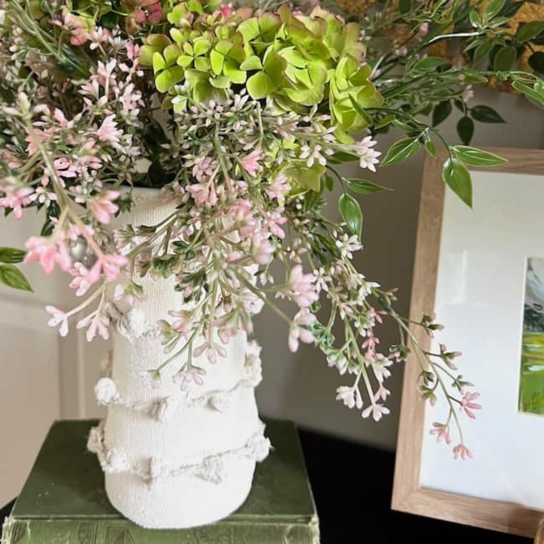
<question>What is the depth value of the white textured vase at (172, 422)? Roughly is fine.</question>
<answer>80 centimetres</answer>
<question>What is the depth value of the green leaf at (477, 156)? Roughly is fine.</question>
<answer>69 centimetres</answer>
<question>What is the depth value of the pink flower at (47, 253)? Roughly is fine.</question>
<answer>53 centimetres</answer>
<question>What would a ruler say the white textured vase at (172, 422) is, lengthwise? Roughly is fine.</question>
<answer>26 centimetres</answer>
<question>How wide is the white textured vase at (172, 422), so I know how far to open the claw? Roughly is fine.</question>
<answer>13 centimetres</answer>
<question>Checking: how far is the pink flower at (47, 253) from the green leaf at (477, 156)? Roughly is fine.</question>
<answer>30 centimetres</answer>
